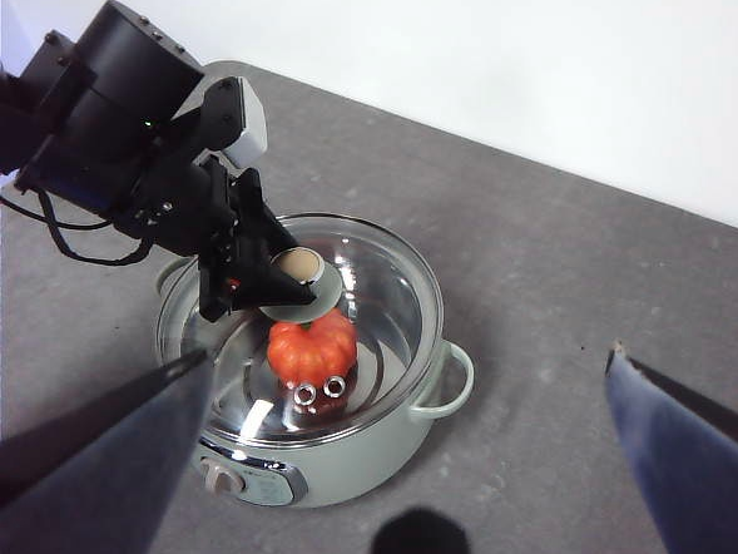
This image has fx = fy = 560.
In the wrist camera's image, what's the vertical gap between the pot at column 375, row 458 and the gripper's pointing direction? Roughly is fine. Don't use digits.
=> Down: twenty-four centimetres.
Tell me the gap between the fingertips and the orange pumpkin at column 310, row 347. Roughly is fine. Don't use digits.
=> Thirty-seven centimetres.
What's the distance from the claw tips to the lid at column 390, row 292? Roughly is fine. Don't use digits.
=> Forty-two centimetres.
How far left or right should I steer the arm to line up with the pot at column 375, row 458? Roughly is fine. Don't use digits.
=> Left: three centimetres.
What's the along-axis gap between the gripper tips and the pot at column 375, row 458? Roughly is fine. Don't use digits.
=> Twenty-five centimetres.
